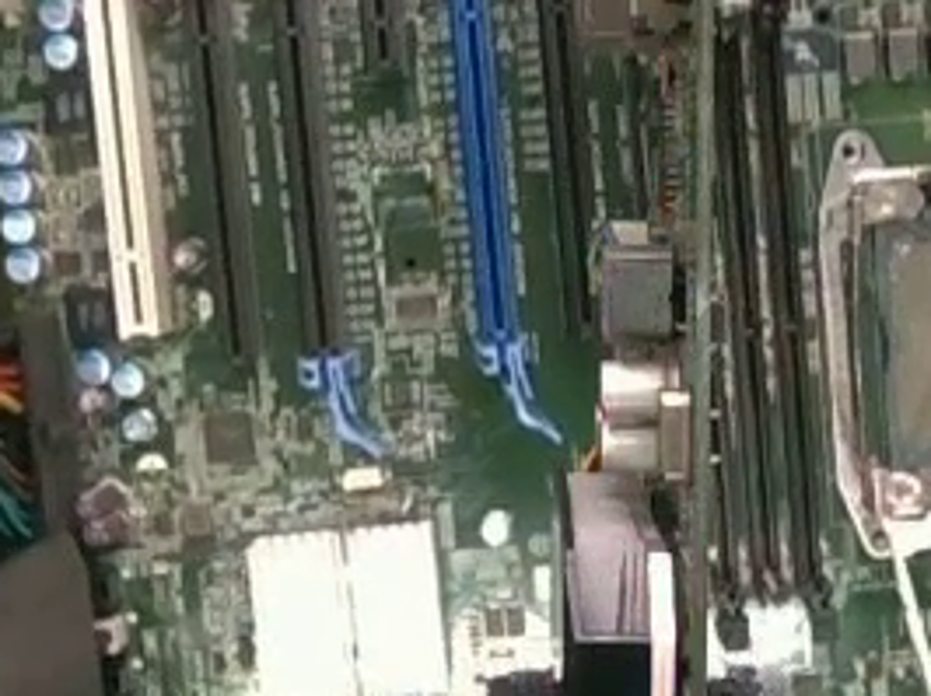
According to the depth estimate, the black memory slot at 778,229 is 32.6 cm from the camera.
